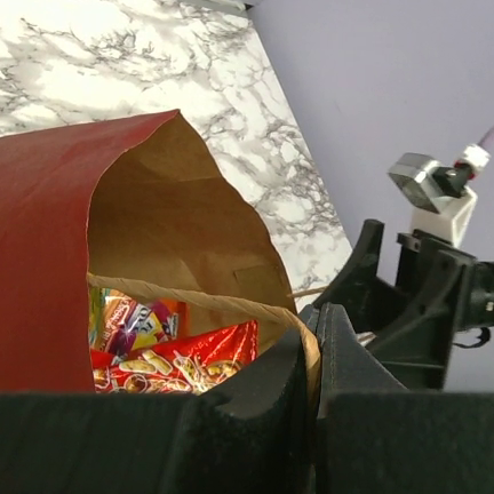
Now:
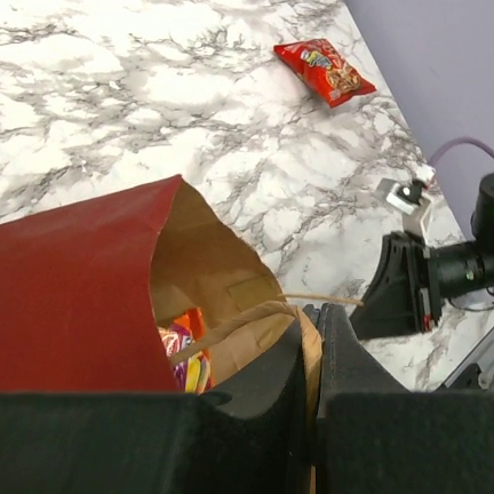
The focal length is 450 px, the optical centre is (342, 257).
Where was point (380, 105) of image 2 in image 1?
[286, 134]
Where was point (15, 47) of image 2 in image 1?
out of view
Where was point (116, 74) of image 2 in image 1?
[2, 61]
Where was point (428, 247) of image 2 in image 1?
moved
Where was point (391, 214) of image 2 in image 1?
[296, 242]
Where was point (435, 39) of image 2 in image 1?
[341, 78]
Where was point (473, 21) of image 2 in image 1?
[379, 68]
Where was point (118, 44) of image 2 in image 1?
[6, 27]
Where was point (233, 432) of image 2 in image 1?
on the gripper
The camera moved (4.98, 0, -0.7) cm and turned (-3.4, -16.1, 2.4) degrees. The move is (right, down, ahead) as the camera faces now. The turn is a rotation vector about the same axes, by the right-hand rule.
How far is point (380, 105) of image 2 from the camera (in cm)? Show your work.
Same point in image 1: (286, 134)
Lens distortion: small
With the camera's turn undone = (286, 134) rotated by (3.4, 16.1, -2.4) degrees = (408, 104)
Shift in x = 408 - 380 = 28 px
Pixels from centre = 408 - 342 = 66 px
Depth = (focal length * move right - pixels from centre * move ahead) / shift = (450 * 4.98 - 66 * (-0.7)) / 28 = (2241 - (-46.2)) / 28 = 2287.2 / 28 = 81.7 cm
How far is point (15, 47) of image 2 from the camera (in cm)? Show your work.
Same point in image 1: out of view, so can't triangulate
Estimated depth: about 46.3 cm
